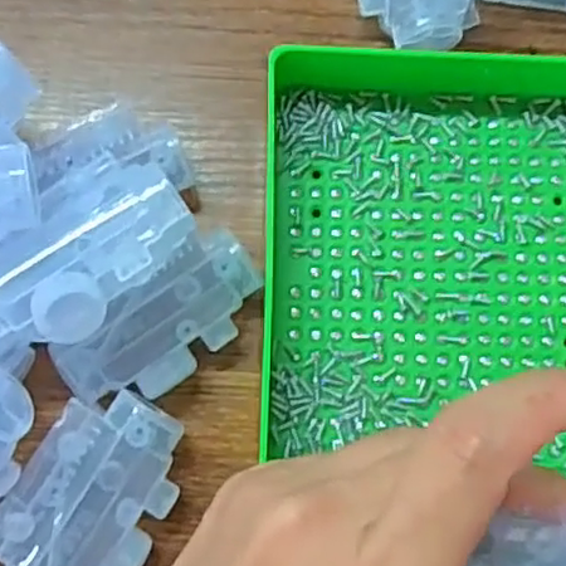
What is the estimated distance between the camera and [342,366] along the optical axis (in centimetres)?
26.0

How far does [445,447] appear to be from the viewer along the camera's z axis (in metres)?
0.167

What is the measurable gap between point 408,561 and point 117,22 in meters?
0.216

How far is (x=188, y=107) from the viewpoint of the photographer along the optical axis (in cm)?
28.3

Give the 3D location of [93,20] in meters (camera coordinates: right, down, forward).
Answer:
(-0.073, -0.101, 0.285)

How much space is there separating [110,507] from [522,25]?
0.757 ft

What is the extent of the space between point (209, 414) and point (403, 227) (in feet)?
0.305

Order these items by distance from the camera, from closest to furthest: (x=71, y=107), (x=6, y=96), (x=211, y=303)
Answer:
(x=6, y=96) → (x=211, y=303) → (x=71, y=107)

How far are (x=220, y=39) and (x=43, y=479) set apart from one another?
0.169 m

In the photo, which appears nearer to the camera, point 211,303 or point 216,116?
point 211,303

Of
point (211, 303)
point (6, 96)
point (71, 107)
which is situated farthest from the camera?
point (71, 107)

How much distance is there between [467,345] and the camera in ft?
0.869

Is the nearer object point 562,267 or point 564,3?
point 562,267

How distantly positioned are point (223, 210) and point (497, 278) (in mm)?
98

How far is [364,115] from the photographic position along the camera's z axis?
0.273 m

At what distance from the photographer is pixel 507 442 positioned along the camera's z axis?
16.6 cm

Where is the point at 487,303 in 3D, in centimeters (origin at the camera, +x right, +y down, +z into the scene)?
(6.8, 0.6, 26.6)

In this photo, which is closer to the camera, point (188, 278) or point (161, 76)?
point (188, 278)

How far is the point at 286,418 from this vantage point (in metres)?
0.255

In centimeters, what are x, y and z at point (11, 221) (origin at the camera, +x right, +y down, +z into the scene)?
(-7.9, -1.8, 22.1)

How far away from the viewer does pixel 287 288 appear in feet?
0.868

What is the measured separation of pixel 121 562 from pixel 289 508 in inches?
3.26

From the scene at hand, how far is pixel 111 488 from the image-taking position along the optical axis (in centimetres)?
23.4
